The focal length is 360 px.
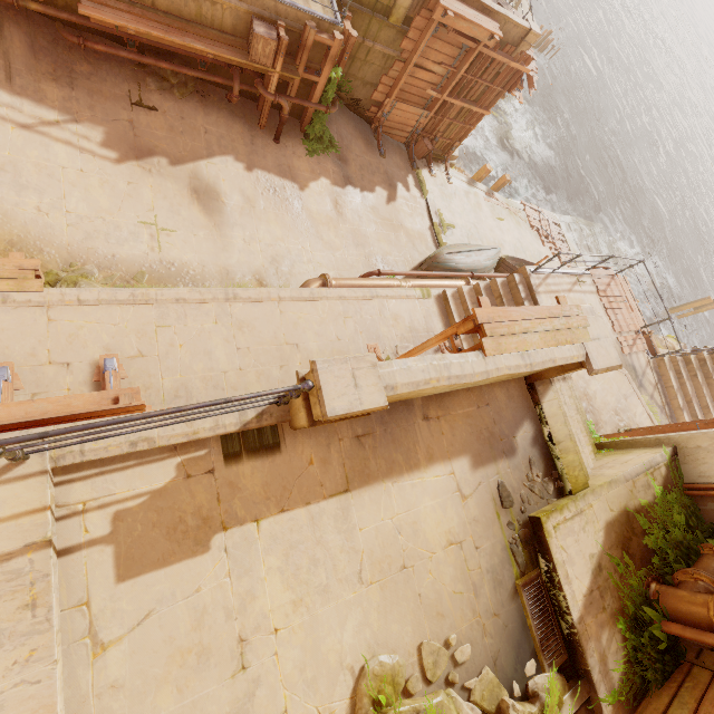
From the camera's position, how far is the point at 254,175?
10.5 meters

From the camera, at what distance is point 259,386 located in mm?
7500

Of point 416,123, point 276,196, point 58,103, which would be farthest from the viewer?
point 416,123

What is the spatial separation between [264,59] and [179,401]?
28.4 ft

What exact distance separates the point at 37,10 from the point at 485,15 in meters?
12.3

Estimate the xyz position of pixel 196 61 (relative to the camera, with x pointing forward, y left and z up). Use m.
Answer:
(9.26, 4.15, 7.65)

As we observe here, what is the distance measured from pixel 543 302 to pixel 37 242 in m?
12.5

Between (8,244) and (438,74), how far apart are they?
14175 millimetres

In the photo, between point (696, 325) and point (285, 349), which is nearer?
point (285, 349)

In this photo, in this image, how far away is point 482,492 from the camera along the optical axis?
496 cm

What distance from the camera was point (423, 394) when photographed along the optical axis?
469 centimetres

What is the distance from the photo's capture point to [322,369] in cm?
313

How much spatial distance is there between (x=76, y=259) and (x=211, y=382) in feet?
12.4

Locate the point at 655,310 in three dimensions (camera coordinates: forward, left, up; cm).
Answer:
(3089, -2582, 401)

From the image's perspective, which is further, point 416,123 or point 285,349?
point 416,123

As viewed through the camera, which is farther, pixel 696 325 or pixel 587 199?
pixel 696 325

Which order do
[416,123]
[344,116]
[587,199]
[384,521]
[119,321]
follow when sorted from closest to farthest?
[384,521], [119,321], [344,116], [416,123], [587,199]

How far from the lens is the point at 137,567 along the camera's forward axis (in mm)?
3057

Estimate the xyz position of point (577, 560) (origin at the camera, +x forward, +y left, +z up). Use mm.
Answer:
(5109, -3153, -2914)

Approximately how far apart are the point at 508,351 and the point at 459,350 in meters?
0.68

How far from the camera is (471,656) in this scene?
13.6ft

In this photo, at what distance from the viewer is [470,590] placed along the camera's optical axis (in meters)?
4.41

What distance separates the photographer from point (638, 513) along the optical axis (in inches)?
239
